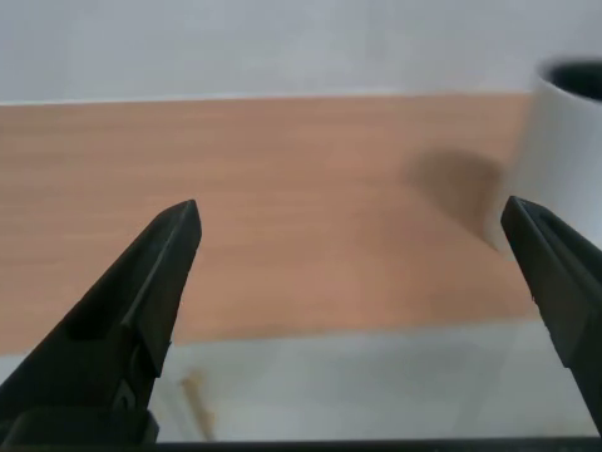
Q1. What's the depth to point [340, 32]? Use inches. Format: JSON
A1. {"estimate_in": 30.0}

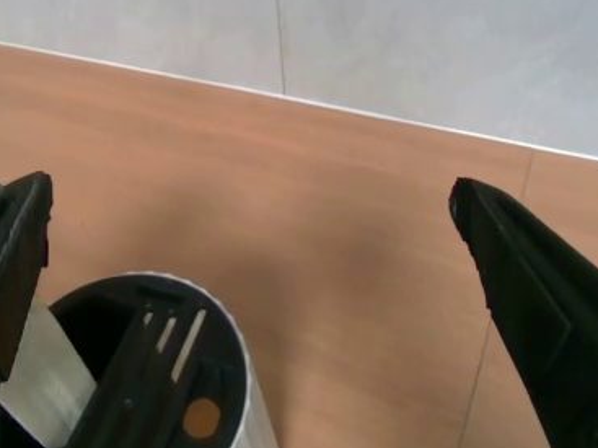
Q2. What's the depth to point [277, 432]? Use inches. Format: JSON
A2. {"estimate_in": 18.2}

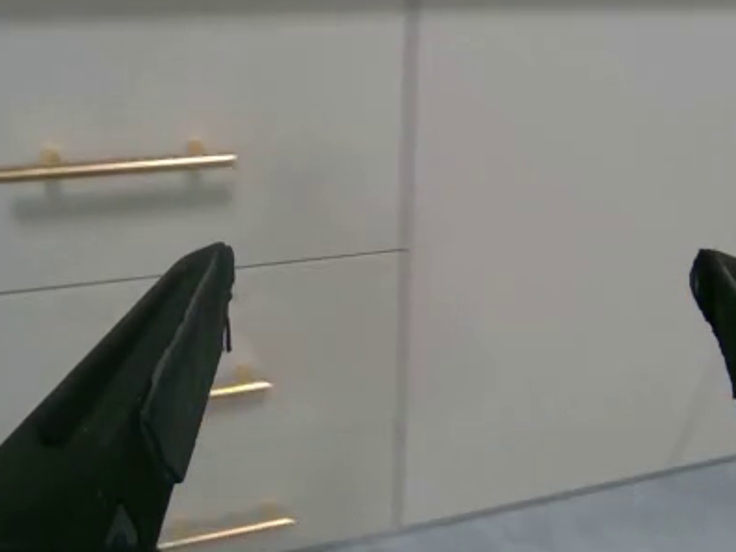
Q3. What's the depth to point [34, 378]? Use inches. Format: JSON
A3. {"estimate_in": 19.7}

